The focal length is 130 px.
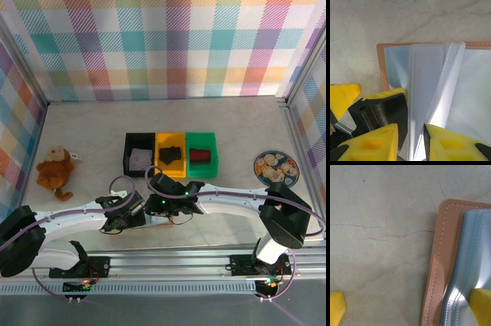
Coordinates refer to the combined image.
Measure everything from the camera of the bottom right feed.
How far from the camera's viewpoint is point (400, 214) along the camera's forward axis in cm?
8.3

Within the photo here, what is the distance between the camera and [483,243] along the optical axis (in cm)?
7.6

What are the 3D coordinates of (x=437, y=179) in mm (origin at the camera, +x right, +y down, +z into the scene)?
(16, -41, 81)

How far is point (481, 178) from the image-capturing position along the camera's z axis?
8.4cm

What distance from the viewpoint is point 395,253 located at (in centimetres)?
8.7

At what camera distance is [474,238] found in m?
0.076

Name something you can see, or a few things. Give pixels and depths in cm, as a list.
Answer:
- open card holder [438, 265]: 8.5 cm

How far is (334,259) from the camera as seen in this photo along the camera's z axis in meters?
0.084

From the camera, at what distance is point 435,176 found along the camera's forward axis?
0.081 m

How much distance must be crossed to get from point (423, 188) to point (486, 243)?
50mm

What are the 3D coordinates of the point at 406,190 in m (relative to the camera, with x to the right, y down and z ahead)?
(-0.003, -0.034, 0.081)

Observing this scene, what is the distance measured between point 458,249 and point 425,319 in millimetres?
56

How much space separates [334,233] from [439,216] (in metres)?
0.066

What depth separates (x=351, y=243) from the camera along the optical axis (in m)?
0.083

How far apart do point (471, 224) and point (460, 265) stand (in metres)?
0.025
